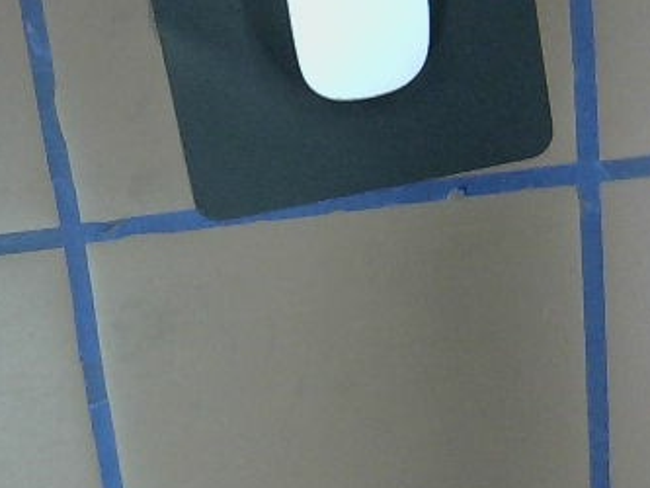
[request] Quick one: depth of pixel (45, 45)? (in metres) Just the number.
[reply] 0.385
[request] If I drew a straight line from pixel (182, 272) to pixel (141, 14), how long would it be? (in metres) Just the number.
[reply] 0.118
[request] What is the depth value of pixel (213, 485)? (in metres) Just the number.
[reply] 0.443
